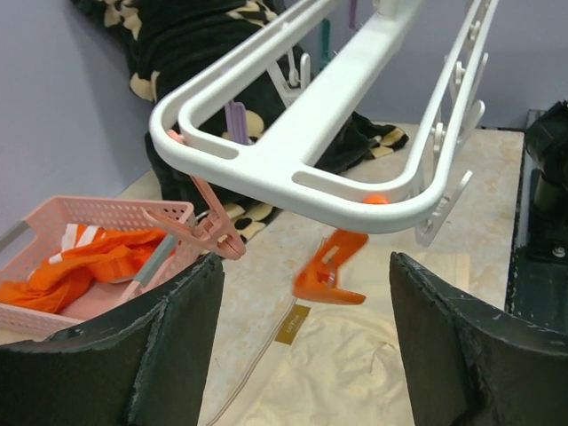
Euclidean distance to the small brown label from fingertips: 34.5 cm
